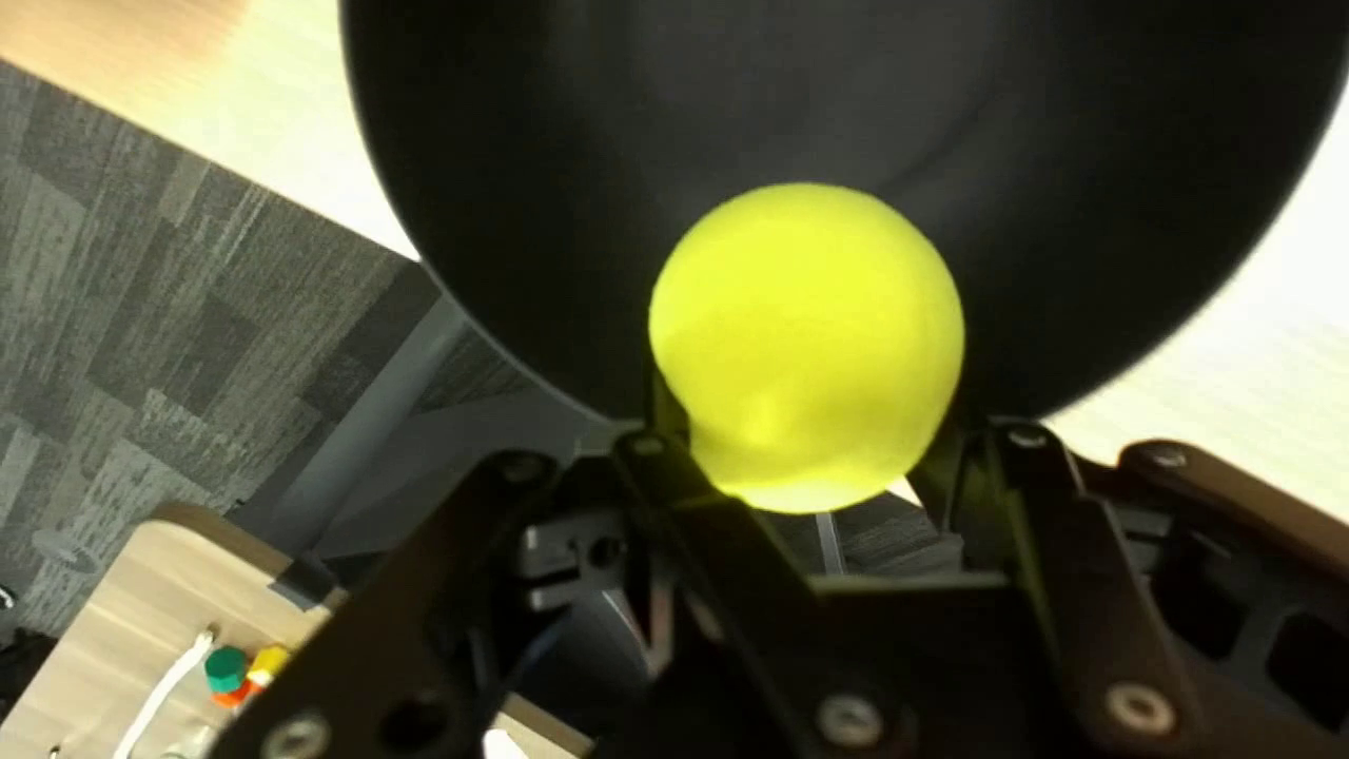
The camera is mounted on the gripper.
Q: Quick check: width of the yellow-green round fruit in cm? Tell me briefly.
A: I'd estimate 5.6 cm.
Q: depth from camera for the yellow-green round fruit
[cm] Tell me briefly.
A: Looks like 13.9 cm.
